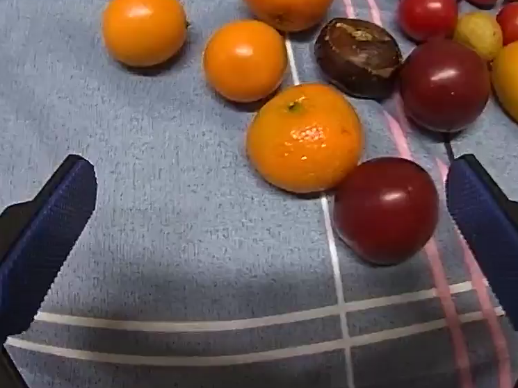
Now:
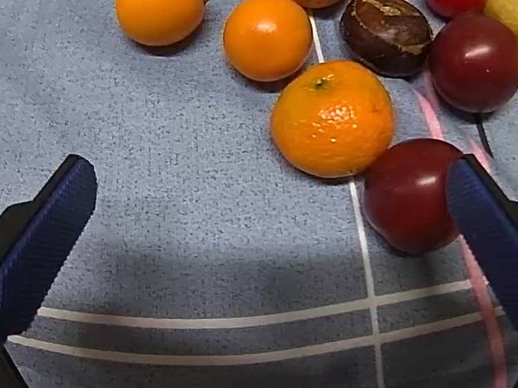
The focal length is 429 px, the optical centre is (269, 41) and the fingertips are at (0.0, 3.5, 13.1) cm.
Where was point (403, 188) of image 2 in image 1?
[372, 203]
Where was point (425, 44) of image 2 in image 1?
[395, 68]
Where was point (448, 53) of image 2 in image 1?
[416, 77]
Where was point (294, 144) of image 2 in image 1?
[268, 161]
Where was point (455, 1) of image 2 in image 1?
[426, 26]
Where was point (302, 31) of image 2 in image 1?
[278, 55]
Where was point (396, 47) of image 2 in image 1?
[367, 70]
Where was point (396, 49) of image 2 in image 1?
[367, 72]
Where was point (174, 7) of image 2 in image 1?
[157, 31]
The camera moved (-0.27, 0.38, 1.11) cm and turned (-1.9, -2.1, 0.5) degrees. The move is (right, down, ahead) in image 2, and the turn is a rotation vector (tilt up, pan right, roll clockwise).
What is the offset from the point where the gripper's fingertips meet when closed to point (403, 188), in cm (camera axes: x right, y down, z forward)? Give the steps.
Match in image 1: (372, 203)
Lens distortion: too large to triangulate
Depth by eye ≈ 11.8 cm
Right of the camera ≈ 4.0 cm
Down from the camera ≈ 4.4 cm
From the fingertips = (right, down, depth) − fingertips = (4.0, 4.4, 11.8) − (0.0, 3.5, 13.1) = (4.0, 0.9, -1.3) cm
Between the fingers? maybe
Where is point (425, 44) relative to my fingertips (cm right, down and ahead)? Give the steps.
Match in image 1: (395, 68)
Lens distortion: too large to triangulate
Depth by eye ≈ 16.7 cm
Right of the camera ≈ 6.4 cm
Down from the camera ≈ 0.2 cm
From the fingertips = (right, down, depth) − fingertips = (6.4, 0.2, 16.7) − (0.0, 3.5, 13.1) = (6.4, -3.3, 3.6) cm
Between the fingers? no
